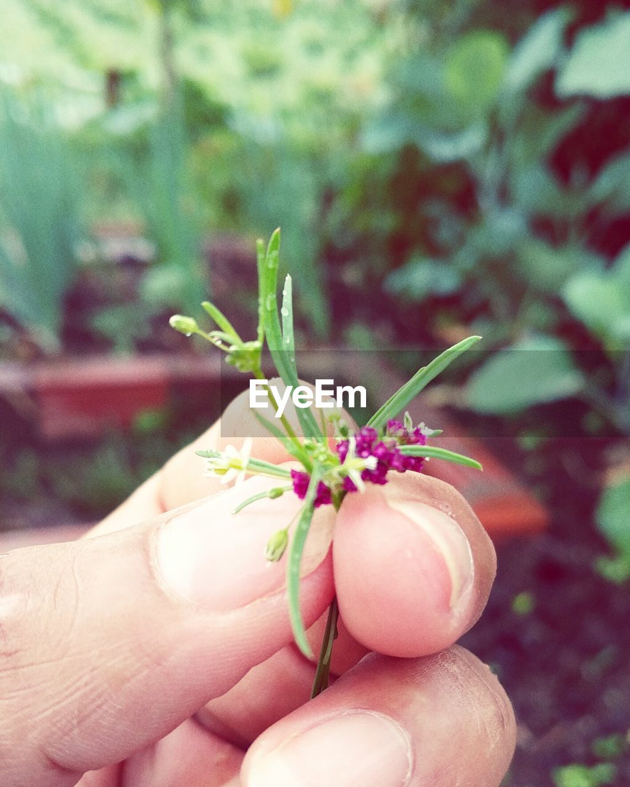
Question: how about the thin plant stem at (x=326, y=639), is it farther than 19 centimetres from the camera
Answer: no

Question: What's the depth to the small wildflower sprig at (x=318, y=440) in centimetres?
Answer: approx. 10.1 centimetres

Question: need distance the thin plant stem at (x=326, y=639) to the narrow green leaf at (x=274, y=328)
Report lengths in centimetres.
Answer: approx. 3.2 centimetres

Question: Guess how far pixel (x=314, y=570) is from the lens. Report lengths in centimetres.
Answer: approx. 10.7 centimetres

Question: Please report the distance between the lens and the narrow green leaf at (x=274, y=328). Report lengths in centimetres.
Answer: approx. 9.5 centimetres

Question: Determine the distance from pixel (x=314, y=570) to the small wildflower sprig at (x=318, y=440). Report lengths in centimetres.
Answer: approx. 1.4 centimetres

